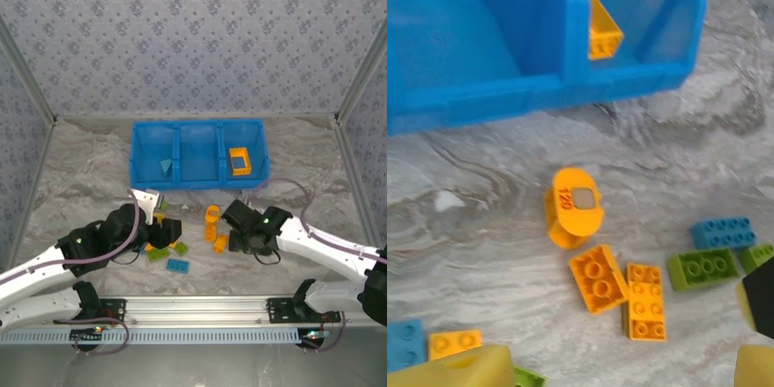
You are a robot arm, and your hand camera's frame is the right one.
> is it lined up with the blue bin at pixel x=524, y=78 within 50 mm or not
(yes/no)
no
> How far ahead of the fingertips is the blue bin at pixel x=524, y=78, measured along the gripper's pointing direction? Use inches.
About 10.7 in along the axis.
